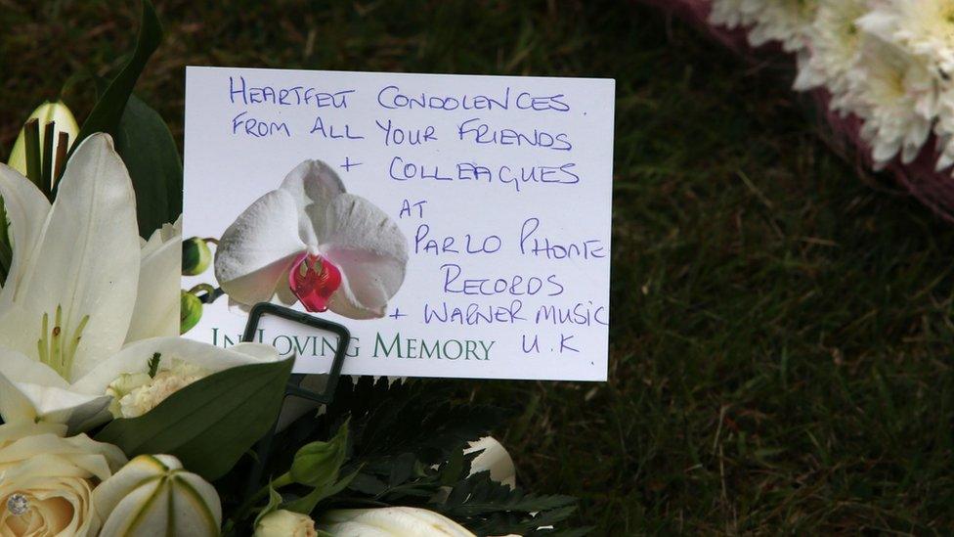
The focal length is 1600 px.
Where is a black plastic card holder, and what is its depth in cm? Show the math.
Pixel: (294, 379)
Edge pixels: (253, 492), (308, 314)
Span in pixels = √((308 - 253)² + (492 - 314)²) = 186 px
Real span ≈ 5.7 cm
Distance from the camera = focal length · real span / span in pixels = 1600 · 5.7 / 186 = 49.0 cm
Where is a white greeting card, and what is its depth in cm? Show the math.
Pixel: (406, 216)
Edge pixels: (186, 175), (608, 254)
Span in pixels = √((608 - 186)² + (254 - 175)²) = 429 px
Real span ≈ 13.3 cm
Distance from the camera = focal length · real span / span in pixels = 1600 · 13.3 / 429 = 49.6 cm
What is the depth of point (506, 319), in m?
0.501
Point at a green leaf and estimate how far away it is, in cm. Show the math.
Pixel: (207, 420)
Edge pixels: (102, 441), (283, 390)
Span in pixels = √((283 - 102)² + (441 - 390)²) = 188 px
Real span ≈ 5.1 cm
Distance from the camera = focal length · real span / span in pixels = 1600 · 5.1 / 188 = 43.4 cm
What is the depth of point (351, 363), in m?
0.502
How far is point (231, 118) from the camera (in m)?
0.492
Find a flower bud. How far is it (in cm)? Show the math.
Pixel: (391, 522)
Edge pixels: (321, 520), (473, 534)
Span in pixels = √((473 - 321)² + (534 - 520)²) = 153 px
Real span ≈ 4.3 cm
Distance from the camera = focal length · real span / span in pixels = 1600 · 4.3 / 153 = 45.0 cm
